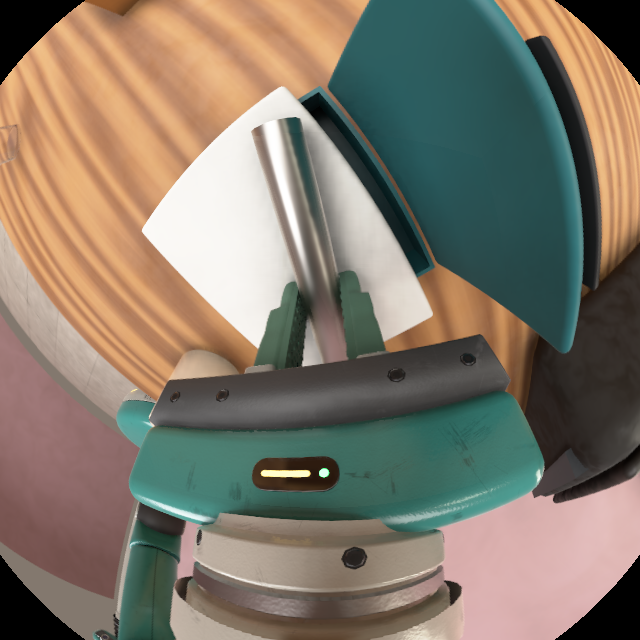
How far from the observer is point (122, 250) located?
18.2cm

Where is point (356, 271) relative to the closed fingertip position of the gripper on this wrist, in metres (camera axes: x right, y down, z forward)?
(0.021, -0.011, -0.007)

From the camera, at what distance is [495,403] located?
42 mm

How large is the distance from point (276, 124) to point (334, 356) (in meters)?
0.134

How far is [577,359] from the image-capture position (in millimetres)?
153

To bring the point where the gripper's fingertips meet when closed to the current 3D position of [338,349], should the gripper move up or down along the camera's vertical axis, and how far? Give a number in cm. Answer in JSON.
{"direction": "down", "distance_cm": 3.8}

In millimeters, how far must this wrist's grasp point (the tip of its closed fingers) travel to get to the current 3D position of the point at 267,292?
36

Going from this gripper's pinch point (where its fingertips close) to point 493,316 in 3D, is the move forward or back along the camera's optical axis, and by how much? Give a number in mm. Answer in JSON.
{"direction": "forward", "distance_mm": 74}

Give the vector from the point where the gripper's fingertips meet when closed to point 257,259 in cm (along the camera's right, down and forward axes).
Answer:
(-4.0, -1.8, -1.1)

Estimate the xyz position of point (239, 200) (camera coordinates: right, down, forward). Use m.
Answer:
(-0.045, -0.067, 0.118)

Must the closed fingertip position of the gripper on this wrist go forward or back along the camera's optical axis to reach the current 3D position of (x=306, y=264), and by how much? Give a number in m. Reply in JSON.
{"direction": "back", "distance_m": 0.035}

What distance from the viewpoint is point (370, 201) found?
0.390 ft

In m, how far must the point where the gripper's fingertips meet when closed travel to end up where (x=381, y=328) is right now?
0.054

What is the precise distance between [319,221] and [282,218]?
0.018 meters

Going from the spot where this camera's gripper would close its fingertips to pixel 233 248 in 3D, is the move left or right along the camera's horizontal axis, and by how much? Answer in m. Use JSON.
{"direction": "left", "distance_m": 0.055}

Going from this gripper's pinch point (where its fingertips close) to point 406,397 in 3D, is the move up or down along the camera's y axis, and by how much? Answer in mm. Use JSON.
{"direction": "down", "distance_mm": 38}

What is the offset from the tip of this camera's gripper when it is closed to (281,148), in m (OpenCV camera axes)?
(-0.018, -0.054, -0.069)

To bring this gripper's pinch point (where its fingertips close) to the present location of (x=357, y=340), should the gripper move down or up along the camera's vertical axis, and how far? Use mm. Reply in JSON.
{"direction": "down", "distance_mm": 27}

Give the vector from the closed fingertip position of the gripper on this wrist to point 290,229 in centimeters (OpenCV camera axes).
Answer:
(-1.6, -2.3, -4.5)

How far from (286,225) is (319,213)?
0.65 inches
